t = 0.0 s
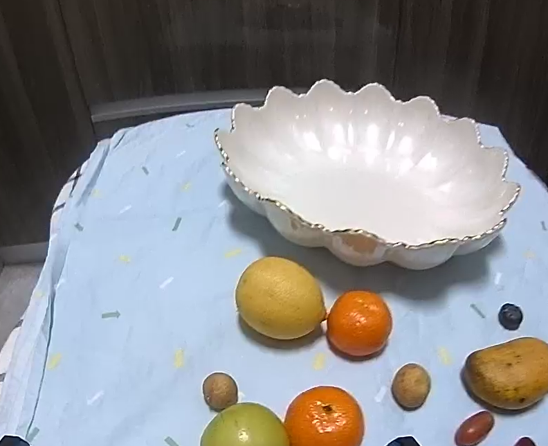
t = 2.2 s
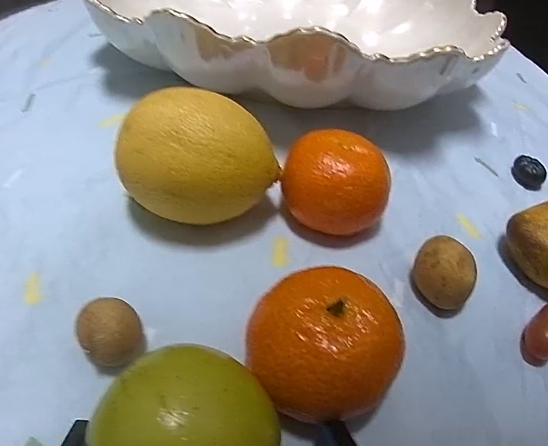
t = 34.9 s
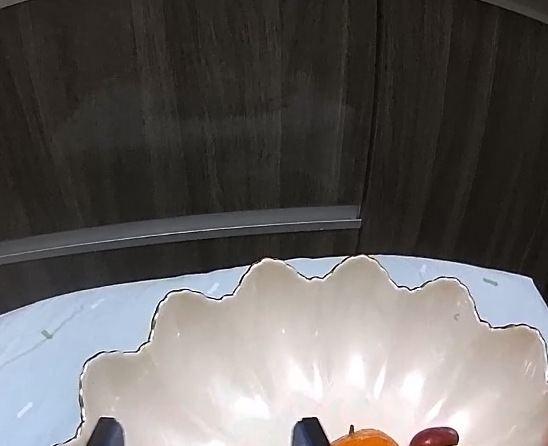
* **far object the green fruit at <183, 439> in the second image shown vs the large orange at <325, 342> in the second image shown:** large orange
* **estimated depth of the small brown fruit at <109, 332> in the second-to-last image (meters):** 0.119
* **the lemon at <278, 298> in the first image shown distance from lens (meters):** 0.267
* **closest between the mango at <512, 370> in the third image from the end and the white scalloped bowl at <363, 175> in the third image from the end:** mango
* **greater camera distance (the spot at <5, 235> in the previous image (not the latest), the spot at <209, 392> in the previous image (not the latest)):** spot at <5, 235> in the previous image (not the latest)
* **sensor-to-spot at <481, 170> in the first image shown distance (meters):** 0.404
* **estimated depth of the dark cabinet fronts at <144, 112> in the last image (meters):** 0.465
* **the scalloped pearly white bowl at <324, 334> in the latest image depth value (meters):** 0.262
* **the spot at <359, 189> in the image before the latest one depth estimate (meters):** 0.159
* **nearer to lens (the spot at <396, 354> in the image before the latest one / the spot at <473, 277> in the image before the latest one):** spot at <396, 354> in the image before the latest one
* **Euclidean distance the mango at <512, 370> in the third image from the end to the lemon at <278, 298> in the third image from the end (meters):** 0.167
